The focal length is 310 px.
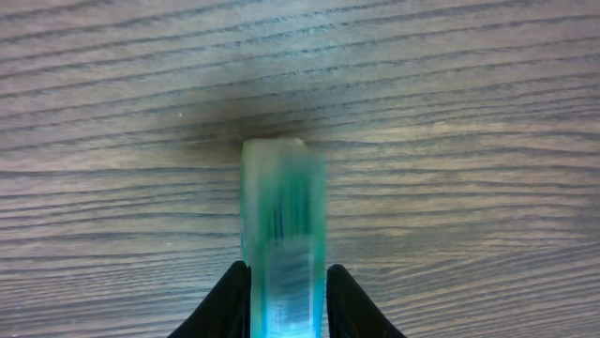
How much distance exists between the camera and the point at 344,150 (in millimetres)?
145

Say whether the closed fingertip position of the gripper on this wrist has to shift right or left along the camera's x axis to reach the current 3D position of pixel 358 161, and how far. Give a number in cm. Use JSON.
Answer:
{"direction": "right", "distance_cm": 3.0}

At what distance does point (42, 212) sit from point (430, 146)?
0.606 ft

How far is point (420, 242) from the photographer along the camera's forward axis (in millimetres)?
157

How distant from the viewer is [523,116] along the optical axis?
0.493 feet

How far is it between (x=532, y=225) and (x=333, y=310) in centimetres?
14.0

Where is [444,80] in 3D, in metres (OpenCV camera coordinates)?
(0.070, -0.041, 0.144)

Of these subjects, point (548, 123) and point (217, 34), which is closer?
point (217, 34)

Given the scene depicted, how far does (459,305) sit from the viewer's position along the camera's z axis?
0.544 ft

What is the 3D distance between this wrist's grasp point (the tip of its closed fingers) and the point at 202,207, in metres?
0.068

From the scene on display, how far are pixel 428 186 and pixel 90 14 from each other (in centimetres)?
17.1

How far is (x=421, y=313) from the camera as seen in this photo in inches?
6.48

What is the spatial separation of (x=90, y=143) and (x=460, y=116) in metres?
0.173

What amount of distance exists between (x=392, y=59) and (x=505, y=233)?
0.110 m

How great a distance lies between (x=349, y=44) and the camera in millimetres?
137

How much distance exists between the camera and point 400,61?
0.140 metres

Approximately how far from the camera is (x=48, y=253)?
141mm

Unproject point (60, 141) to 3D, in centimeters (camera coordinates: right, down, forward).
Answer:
(-10.5, -1.2, 13.3)

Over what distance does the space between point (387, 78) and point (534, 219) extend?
0.111 meters

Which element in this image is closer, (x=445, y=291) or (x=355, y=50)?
(x=355, y=50)

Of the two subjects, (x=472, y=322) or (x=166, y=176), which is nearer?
(x=166, y=176)

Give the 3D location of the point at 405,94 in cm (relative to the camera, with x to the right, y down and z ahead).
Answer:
(5.1, -3.5, 14.3)

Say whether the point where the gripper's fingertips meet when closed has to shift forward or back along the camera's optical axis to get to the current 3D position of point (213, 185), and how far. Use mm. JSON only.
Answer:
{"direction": "forward", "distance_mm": 48}

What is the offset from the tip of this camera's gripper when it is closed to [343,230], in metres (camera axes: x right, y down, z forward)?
(0.023, -0.004, 0.057)

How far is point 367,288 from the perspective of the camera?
15.9cm
